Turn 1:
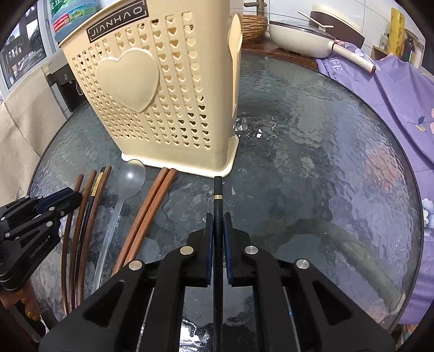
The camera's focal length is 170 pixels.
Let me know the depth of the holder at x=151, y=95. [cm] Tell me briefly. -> 9.5cm, roughly.
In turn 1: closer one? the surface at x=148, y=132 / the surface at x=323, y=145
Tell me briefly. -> The surface at x=148, y=132 is closer.
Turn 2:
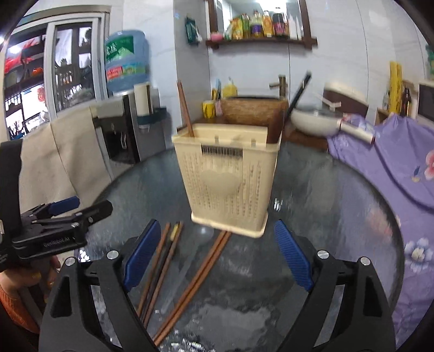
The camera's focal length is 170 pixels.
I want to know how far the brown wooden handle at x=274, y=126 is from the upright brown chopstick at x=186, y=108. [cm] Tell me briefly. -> Close to 15.6cm.
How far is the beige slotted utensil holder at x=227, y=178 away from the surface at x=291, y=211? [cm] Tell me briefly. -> Close to 17.2cm.
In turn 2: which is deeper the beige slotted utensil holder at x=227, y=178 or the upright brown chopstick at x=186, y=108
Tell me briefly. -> The upright brown chopstick, by depth.
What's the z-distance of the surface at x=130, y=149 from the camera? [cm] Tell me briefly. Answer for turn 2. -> About 86.1cm from the camera.
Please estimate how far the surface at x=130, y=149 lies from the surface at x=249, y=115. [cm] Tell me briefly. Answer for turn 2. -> Approximately 67.8cm.
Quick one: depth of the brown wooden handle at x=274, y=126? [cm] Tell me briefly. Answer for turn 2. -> It's about 16.0cm away.
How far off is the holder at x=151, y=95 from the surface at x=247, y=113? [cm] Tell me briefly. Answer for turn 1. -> approx 15.4cm
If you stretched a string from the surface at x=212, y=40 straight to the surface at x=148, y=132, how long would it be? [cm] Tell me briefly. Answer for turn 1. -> Around 9.5cm.
